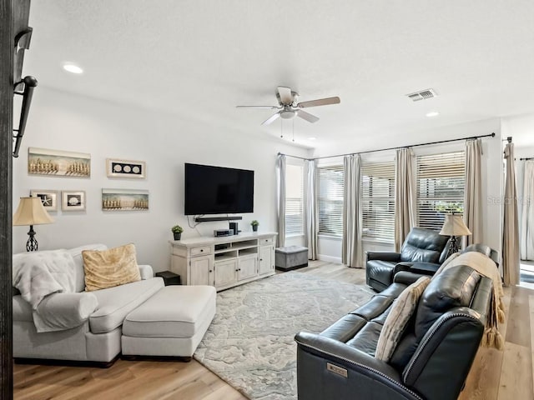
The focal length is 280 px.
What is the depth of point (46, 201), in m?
3.30
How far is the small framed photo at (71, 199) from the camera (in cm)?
347.9
